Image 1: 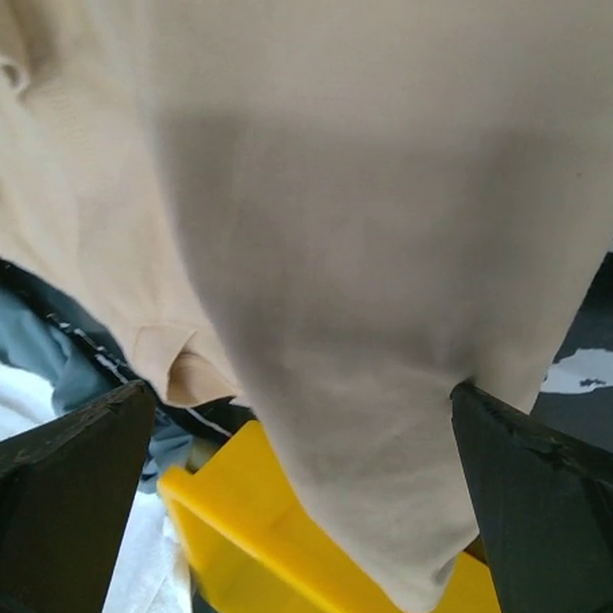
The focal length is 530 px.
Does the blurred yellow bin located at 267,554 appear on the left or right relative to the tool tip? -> left
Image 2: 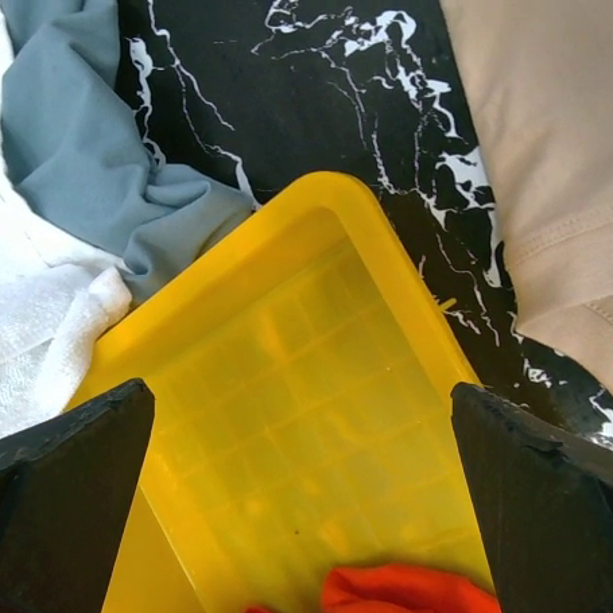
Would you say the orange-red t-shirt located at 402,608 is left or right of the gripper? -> right
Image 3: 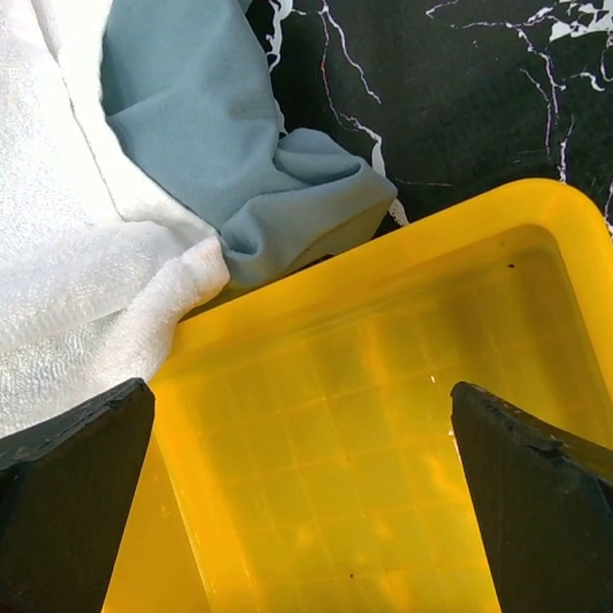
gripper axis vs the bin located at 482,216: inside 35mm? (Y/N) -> N
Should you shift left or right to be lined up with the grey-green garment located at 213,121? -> left
